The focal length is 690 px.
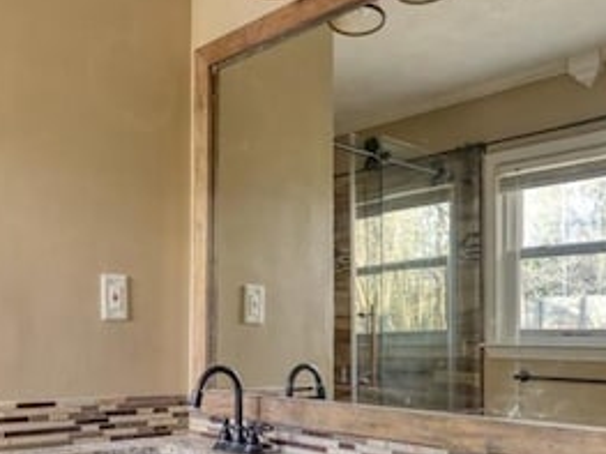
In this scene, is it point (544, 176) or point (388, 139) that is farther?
point (388, 139)

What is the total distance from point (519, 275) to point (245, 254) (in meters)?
0.86

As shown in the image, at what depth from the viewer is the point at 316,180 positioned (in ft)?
6.51

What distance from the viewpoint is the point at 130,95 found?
6.84 feet

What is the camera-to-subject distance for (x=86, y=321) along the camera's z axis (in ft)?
6.15

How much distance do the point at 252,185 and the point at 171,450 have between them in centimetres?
82

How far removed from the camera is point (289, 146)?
2075 millimetres

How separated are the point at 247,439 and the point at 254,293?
464 mm

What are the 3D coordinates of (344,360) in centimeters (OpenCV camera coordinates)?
(10, 35, 176)

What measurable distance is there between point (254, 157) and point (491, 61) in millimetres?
783

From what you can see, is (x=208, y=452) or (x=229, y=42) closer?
(x=208, y=452)

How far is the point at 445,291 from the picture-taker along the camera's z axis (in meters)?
1.61

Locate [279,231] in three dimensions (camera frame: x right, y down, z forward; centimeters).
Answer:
(-7, 2, 205)

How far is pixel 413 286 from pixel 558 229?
365 millimetres

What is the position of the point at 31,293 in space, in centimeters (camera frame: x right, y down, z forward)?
(-72, 18, 177)

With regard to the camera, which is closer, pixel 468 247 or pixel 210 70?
pixel 468 247

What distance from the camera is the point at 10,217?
1.77 metres

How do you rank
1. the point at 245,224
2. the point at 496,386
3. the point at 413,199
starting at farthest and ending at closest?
1. the point at 245,224
2. the point at 413,199
3. the point at 496,386

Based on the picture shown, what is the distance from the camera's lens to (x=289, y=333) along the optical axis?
6.36 feet

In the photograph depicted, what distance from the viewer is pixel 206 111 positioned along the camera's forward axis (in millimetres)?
2153

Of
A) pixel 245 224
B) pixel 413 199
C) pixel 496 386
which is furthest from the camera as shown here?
pixel 245 224

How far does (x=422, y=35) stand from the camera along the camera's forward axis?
172cm

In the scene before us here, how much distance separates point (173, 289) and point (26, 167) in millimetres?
560
